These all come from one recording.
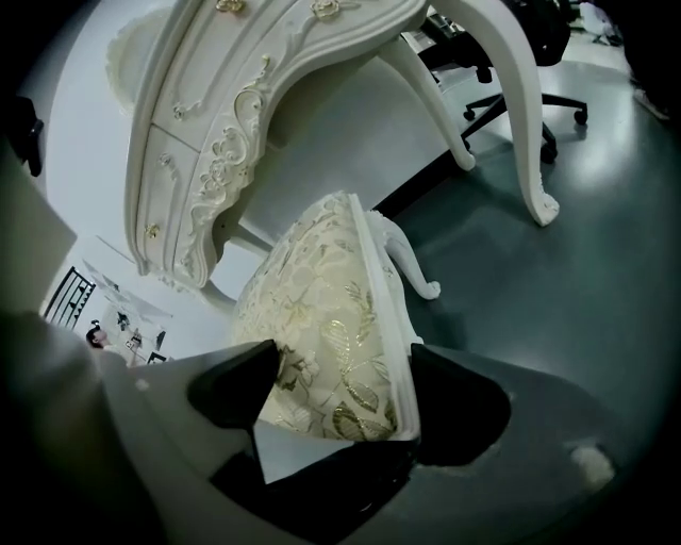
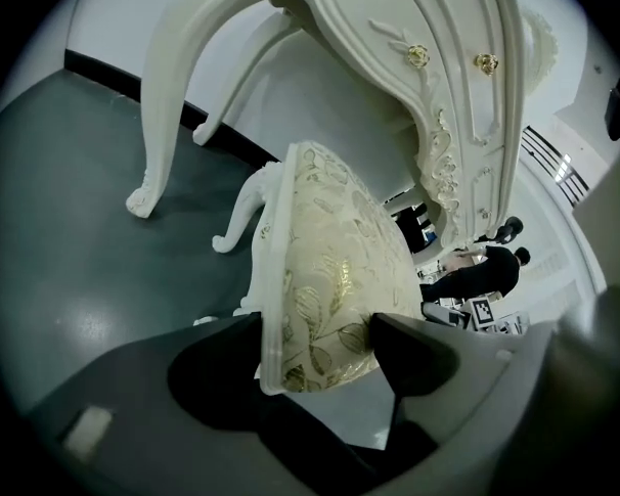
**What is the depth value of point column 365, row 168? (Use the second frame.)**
687 millimeters

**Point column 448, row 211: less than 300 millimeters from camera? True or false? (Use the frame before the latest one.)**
false

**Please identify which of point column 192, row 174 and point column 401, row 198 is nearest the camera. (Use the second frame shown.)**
point column 192, row 174

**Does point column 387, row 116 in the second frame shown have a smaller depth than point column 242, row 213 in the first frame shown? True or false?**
true

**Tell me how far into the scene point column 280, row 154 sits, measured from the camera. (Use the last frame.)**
630 millimeters

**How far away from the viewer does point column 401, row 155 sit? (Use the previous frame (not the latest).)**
540 millimeters

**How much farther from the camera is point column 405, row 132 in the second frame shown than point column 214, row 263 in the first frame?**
77 millimeters

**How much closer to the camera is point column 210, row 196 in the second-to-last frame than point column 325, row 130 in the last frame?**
318 millimeters

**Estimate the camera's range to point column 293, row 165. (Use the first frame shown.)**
551 millimeters

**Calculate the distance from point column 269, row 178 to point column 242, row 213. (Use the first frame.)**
185 millimeters

